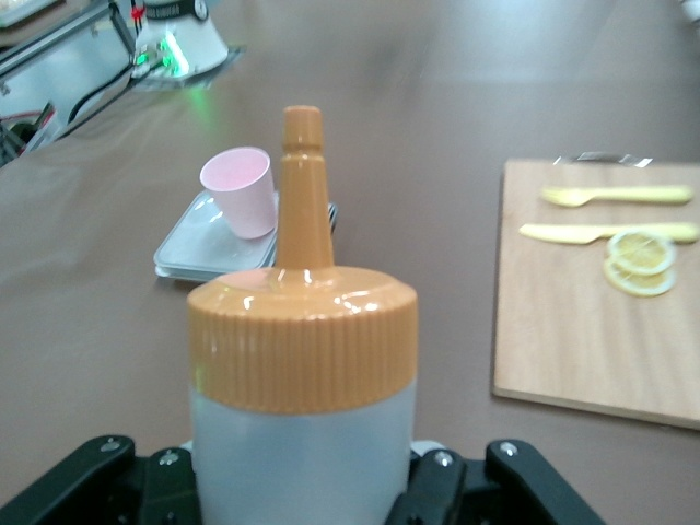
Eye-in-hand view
I'd like the distance from the camera to the surface at (645, 415). (in millimetres) 336 mm
Which is the closer of the two, the surface at (43, 428) or the surface at (463, 128)? the surface at (43, 428)
From the camera, how far is the surface at (345, 395)? (in millimetres) 76 mm
Is the surface at (106, 205) more distant from the camera than 1000 mm? Yes or no? no
Is the surface at (231, 124) less than 1800 mm out from the lens? Yes or no? yes
Tell me how far into the scene the surface at (72, 149) sits, measured from the camera. (in millimetres) 798 mm
I want to know how far the surface at (106, 205) is from the surface at (645, 415). (in millimetres) 734 mm
